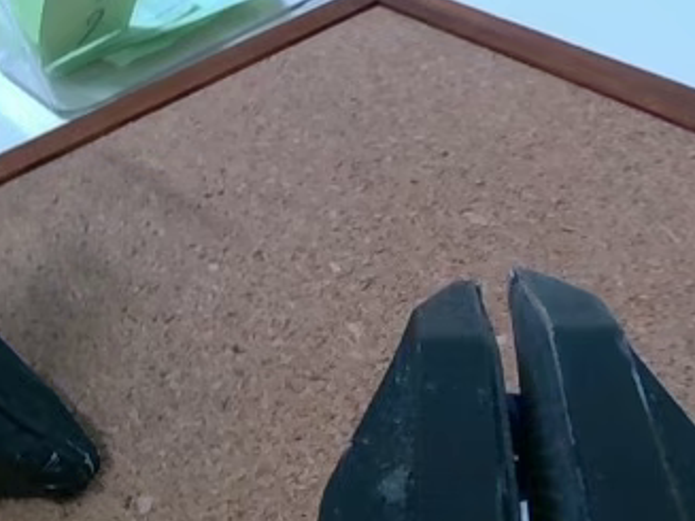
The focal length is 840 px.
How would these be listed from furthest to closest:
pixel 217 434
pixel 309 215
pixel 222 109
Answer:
pixel 222 109 → pixel 309 215 → pixel 217 434

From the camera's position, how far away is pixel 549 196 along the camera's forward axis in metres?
0.229

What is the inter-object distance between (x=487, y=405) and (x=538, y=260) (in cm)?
14.5

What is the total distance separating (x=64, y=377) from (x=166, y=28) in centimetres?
20.4

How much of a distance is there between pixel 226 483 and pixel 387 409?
116 millimetres

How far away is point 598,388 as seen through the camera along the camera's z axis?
0.072 meters

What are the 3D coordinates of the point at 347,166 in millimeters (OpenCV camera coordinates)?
(0, -29, 262)

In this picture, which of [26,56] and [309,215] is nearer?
[309,215]

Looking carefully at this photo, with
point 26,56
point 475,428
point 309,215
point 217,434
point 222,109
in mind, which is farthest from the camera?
point 26,56

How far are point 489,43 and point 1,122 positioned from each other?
21.3 cm

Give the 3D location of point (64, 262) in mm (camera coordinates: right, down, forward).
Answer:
(-83, 0, 254)

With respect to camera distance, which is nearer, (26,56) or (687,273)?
(687,273)

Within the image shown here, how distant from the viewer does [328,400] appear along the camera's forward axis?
19.2cm

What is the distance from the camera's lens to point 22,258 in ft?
0.856

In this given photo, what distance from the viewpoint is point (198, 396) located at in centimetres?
20.1

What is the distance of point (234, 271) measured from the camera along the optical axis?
234 millimetres

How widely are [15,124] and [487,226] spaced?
23.2 centimetres

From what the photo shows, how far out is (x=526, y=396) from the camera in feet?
0.271

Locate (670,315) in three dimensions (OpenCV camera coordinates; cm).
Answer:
(7.4, 1.3, 18.7)

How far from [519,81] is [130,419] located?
0.167 m

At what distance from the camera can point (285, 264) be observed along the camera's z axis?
0.231 metres

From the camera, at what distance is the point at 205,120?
11.99 inches

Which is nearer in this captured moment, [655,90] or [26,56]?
[655,90]
